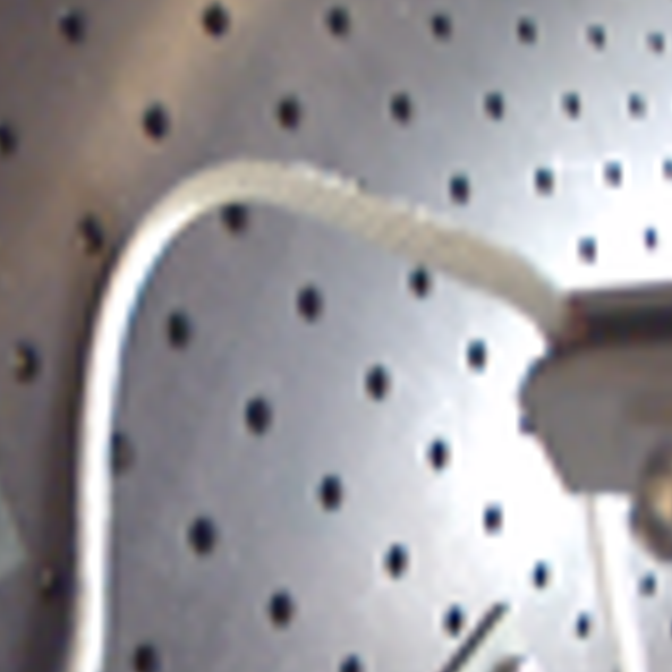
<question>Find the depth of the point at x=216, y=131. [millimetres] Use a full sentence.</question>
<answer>The depth of the point at x=216, y=131 is 206 mm.</answer>
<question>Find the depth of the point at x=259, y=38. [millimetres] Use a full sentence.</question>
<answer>The depth of the point at x=259, y=38 is 213 mm.</answer>
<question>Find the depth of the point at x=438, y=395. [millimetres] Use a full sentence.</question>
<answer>The depth of the point at x=438, y=395 is 242 mm.</answer>
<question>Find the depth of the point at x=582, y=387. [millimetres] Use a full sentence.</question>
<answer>The depth of the point at x=582, y=387 is 123 mm.</answer>
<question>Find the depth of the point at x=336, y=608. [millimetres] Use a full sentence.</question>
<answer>The depth of the point at x=336, y=608 is 221 mm.</answer>
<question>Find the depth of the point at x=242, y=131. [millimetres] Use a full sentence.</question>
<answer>The depth of the point at x=242, y=131 is 209 mm.</answer>
